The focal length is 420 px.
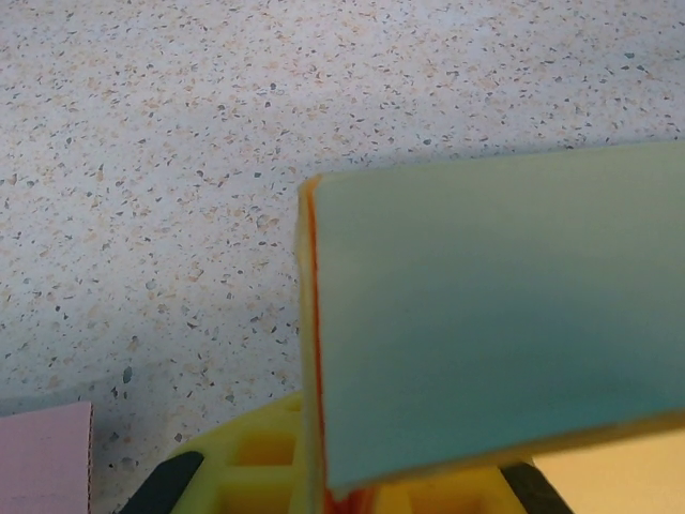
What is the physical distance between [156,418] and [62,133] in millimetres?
145

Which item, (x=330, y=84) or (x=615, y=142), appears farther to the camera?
(x=330, y=84)

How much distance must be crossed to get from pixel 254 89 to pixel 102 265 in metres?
0.11

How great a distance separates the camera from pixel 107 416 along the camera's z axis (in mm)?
138

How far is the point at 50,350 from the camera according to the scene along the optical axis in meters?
0.15

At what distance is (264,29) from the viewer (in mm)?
219

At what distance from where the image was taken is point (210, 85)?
204 mm

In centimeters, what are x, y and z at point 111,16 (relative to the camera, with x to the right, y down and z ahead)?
(-13.0, -13.5, 23.3)

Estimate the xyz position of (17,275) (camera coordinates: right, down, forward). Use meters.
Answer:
(-0.129, 0.008, 0.164)

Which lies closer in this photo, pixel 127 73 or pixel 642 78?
pixel 642 78

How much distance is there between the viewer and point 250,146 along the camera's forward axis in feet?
0.61

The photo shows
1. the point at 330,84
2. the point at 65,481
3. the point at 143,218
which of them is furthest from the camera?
the point at 330,84

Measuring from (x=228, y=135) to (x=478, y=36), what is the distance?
5.25 inches

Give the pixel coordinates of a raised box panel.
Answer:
[492,321]

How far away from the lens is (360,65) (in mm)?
203

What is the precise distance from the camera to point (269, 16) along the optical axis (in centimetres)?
22.4

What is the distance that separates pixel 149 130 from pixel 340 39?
4.14 inches

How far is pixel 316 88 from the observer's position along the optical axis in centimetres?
19.8
